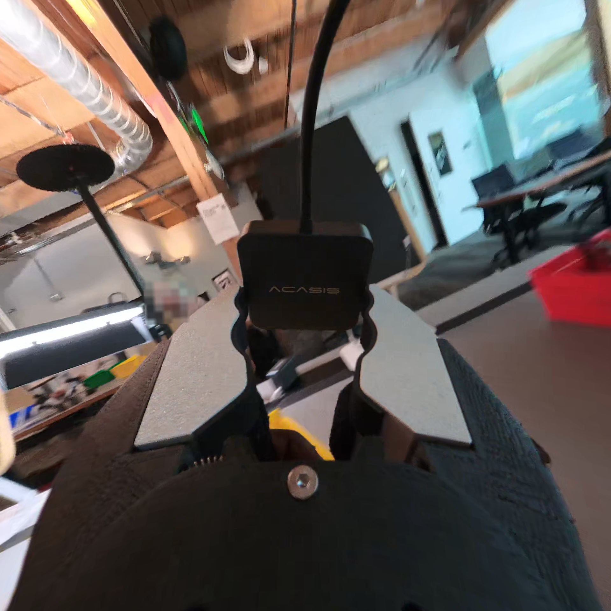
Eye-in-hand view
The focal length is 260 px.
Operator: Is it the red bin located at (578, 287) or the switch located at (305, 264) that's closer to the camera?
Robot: I'd say the switch.
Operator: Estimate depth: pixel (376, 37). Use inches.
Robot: Its depth is about 148.0 inches.
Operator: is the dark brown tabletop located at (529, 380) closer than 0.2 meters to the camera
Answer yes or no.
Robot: no
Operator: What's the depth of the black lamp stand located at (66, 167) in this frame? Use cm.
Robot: Roughly 127.7 centimeters.
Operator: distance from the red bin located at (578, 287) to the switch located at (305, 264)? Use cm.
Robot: About 52.3 centimeters apart.
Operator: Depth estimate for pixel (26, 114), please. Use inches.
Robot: 80.6 inches from the camera.
